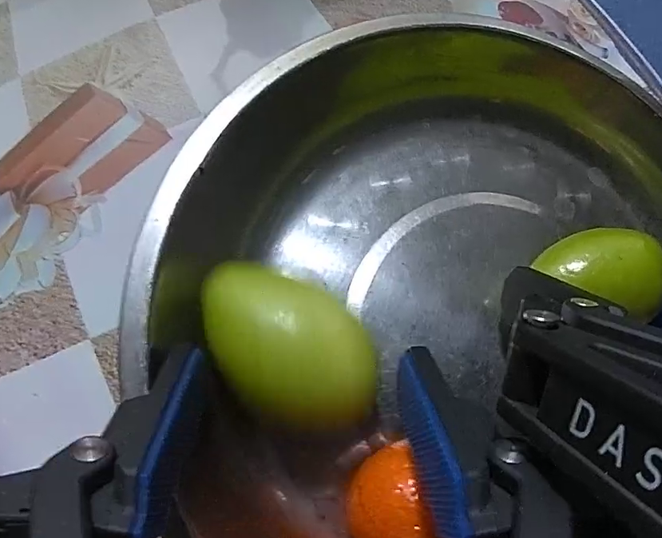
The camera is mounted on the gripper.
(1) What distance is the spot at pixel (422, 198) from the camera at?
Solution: Estimated at 175 mm.
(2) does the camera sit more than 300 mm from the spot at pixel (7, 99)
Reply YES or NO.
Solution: NO
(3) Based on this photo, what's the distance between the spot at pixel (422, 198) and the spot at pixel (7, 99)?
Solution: Somewhere around 177 mm.
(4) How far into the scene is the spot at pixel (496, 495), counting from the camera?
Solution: It's roughly 72 mm from the lens.
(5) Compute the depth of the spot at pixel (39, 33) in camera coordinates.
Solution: I'd estimate 179 mm.
